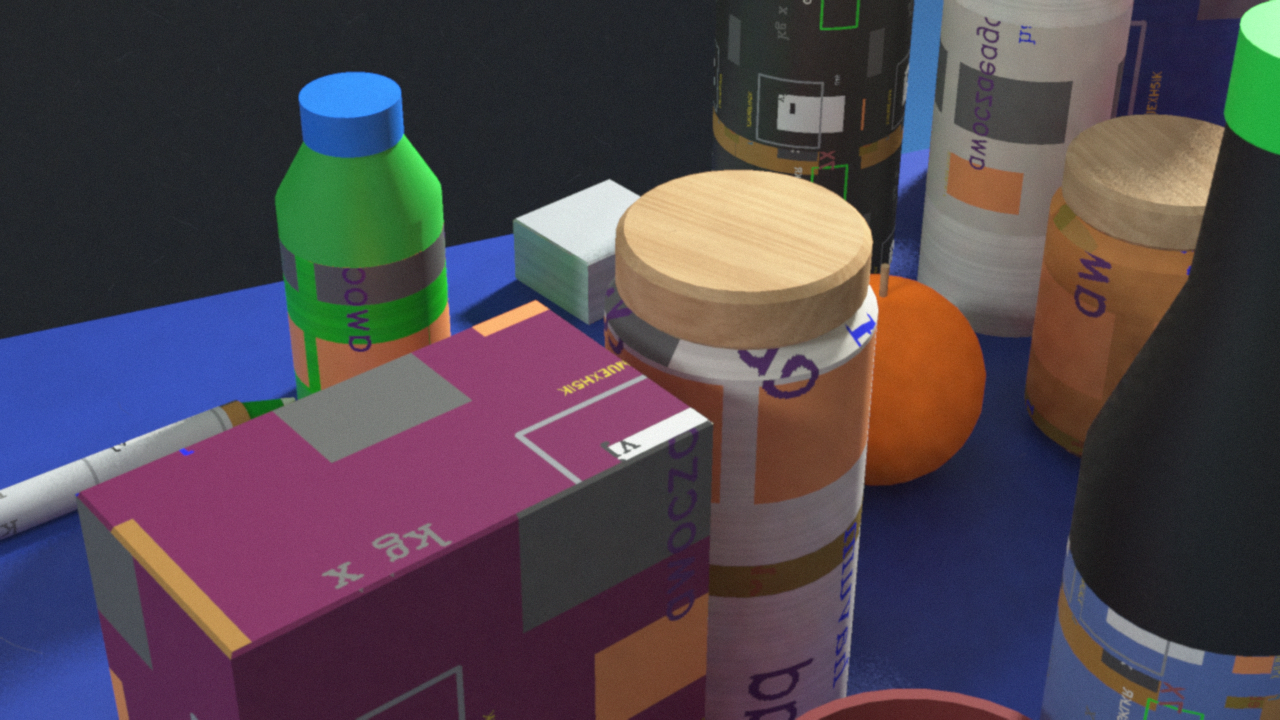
Prompt: What depth would a depth sensor at the camera report for the jar at (780,402)? Answer in cm.
Response: about 43.5 cm

Prompt: Give the 3D distance separating the jar at (780,402) and the bottle at (359,235). Answer in cm.
Response: about 19.6 cm

Prompt: Hey, which is nearer the camera, the bottle at (359,235) or the spot at pixel (667,425)?
Response: the spot at pixel (667,425)

Prompt: For this image, determine the depth of the spot at pixel (200,526). Answer in cm.
Response: about 36.3 cm

Prompt: Compute the depth of the spot at pixel (1278,403) in camera coordinates. Answer in cm.
Response: about 36.1 cm

Prompt: Identify the one closer to the camera: the spot at pixel (573,636) or the spot at pixel (958,70).
Response: the spot at pixel (573,636)

Prompt: I'd like the distance from the camera to the spot at pixel (669,464). Answer in cm.
Response: about 38.9 cm

